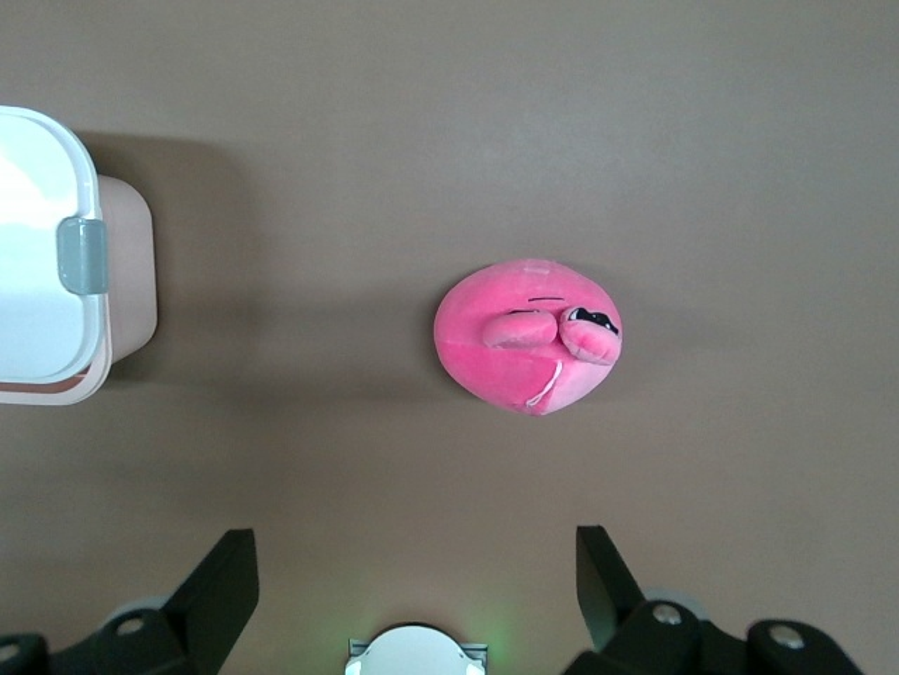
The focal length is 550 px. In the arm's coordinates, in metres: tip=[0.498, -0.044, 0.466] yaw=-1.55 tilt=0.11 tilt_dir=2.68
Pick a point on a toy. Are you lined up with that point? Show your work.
Toy: at (528, 335)
Where the gripper would land: (456, 319)
Error right in the picture ~ 0.060 m
Error up in the picture ~ 0.004 m
Picture right, in the arm's axes = (cos(yaw), sin(yaw)) = (cos(-1.55), sin(-1.55)) = (0.021, -1.000)
Picture up, in the arm's axes = (-sin(yaw), cos(yaw)) = (1.000, 0.021)
Move = error right * picture right + error up * picture up = 0.060 * (0.021, -1.000) + 0.004 * (1.000, 0.021) = (0.005, -0.060) m
New position = tip + move = (0.498, -0.044) + (0.005, -0.060) = (0.503, -0.104) m
Distance to move = sqrt(0.005**2 + (-0.060)**2) = 0.060 m
Lined up (within 0.02 m)? 0.060 >= 0.02, so no
